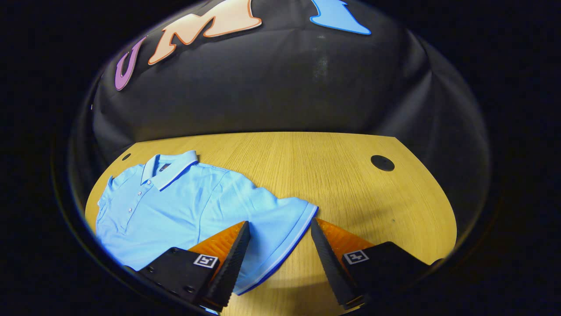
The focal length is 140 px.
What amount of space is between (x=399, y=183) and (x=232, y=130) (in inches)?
16.51

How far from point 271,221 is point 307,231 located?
4.3 cm

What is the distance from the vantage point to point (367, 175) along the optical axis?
206mm

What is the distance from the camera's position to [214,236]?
0.326 feet

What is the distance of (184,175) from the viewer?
0.22m

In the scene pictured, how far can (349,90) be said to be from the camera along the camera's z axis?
0.902 ft

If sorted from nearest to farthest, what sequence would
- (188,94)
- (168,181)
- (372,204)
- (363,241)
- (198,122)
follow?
(363,241) → (372,204) → (168,181) → (188,94) → (198,122)

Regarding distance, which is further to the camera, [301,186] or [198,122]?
[198,122]

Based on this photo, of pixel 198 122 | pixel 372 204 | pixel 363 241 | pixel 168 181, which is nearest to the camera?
pixel 363 241

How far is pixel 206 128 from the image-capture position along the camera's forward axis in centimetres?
36.1

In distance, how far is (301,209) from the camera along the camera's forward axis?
0.15 m

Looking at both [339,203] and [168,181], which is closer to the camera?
[339,203]

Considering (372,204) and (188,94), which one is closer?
(372,204)

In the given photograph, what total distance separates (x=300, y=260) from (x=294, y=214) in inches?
2.42

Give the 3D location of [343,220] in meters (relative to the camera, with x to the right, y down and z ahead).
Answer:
(0.076, 0.080, 0.143)

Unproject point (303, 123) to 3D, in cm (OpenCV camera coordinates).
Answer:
(6.0, -11.3, 35.0)

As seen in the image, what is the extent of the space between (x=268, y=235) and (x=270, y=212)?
33mm

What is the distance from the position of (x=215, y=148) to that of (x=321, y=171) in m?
0.24

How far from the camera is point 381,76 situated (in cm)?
22.9

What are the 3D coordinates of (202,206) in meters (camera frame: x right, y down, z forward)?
(-0.110, 0.071, 0.164)

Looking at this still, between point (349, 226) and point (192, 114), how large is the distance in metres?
0.46

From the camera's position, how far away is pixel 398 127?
1.094 ft

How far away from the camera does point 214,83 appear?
0.27 metres
